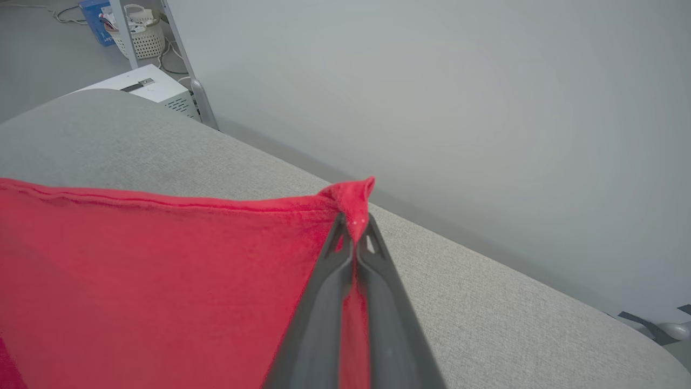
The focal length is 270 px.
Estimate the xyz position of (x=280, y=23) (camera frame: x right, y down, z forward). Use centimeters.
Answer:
(-10.9, -29.4, 45.9)

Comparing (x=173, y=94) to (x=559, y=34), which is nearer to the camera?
(x=559, y=34)

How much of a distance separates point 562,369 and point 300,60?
565 millimetres

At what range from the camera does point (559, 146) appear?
33.7cm

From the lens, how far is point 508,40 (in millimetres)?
296

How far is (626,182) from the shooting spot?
0.316 meters

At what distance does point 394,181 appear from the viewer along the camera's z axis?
1.809 ft

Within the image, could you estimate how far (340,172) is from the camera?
639 mm

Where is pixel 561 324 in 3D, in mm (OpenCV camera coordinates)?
(245, 149, 290)

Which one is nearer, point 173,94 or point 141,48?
point 173,94

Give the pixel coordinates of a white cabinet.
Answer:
(143, 89)

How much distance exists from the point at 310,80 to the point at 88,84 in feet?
4.453

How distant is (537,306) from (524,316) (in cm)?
2.8

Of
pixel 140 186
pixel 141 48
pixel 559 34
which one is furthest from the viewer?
pixel 141 48

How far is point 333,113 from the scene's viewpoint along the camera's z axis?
0.528 meters

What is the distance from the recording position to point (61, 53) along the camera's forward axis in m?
1.414

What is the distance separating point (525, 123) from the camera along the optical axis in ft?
1.123

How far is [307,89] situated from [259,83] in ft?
0.485
